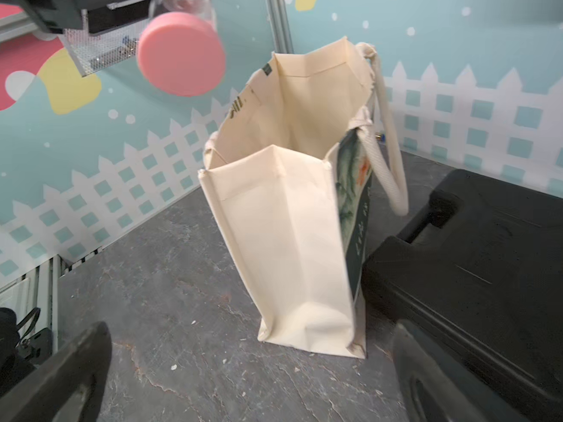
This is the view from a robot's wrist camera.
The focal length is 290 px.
From fingertips to the white handle, what's the distance? In inches, please. Just the number.
8.7

